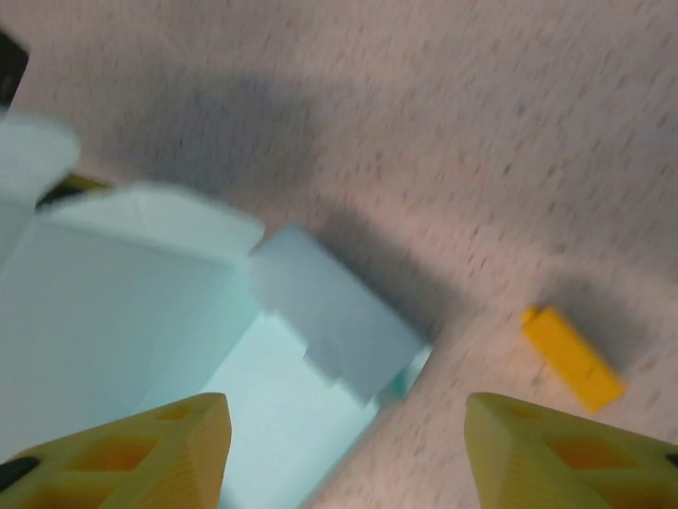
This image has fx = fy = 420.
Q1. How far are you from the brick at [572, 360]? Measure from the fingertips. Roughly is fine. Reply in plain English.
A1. approx 105 millimeters

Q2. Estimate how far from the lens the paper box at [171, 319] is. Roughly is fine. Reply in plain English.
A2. 214 millimeters.

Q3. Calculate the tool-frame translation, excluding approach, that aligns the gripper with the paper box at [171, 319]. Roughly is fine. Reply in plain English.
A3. It's 90 millimeters to the left and 51 millimeters down in the gripper's frame.

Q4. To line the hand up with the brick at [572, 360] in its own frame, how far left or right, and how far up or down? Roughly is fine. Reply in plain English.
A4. To line the gripper up with the brick at [572, 360] in its own frame, it should move 85 millimeters to the right and 30 millimeters down.

